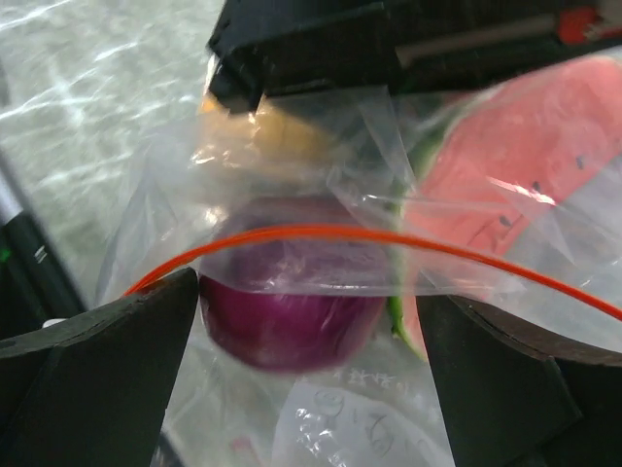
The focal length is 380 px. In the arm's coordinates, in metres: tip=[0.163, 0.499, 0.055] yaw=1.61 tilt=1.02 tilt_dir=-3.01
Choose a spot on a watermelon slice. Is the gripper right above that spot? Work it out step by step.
Watermelon slice: at (515, 165)
Where the gripper would land: (304, 279)
Gap right in the picture ≈ 0.091 m
Gap up in the picture ≈ 0.052 m
Picture right, in the arm's axes = (cos(yaw), sin(yaw)) = (cos(1.61), sin(1.61)) = (-0.039, 0.999)
Picture up, in the arm's axes = (-sin(yaw), cos(yaw)) = (-0.999, -0.039)
Move = gap right · picture right + gap up · picture up = 0.091 · (-0.039, 0.999) + 0.052 · (-0.999, -0.039) = (-0.055, 0.089) m
Goal = tip + move = (0.163, 0.499) + (-0.055, 0.089) = (0.108, 0.588) m
Distance to move = √((-0.055)² + 0.089²) = 0.105 m
Lined up (within 0.02 m)? 0.105 ≥ 0.02, so no
